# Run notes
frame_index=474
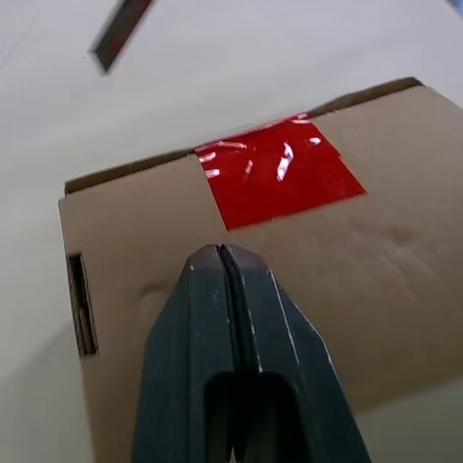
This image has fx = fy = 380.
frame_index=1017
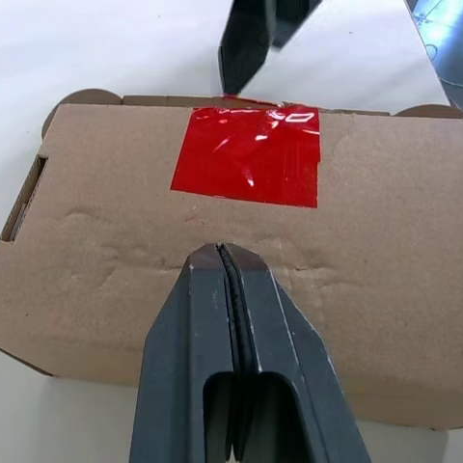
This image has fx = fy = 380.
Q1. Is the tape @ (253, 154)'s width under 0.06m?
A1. yes

